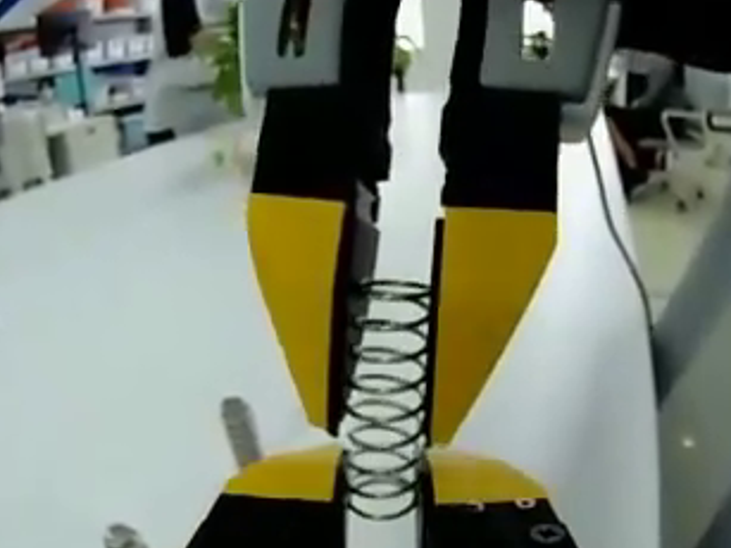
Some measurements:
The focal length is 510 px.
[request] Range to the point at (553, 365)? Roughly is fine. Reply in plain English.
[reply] Depth: 323 mm.
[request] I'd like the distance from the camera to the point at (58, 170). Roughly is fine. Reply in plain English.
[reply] It's 2580 mm away.
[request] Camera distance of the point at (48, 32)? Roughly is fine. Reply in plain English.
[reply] The camera is 3367 mm from the point at (48, 32).
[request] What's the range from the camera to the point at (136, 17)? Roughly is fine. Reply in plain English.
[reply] Somewhere near 4239 mm.
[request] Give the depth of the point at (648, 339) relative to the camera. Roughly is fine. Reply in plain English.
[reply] The depth is 329 mm.
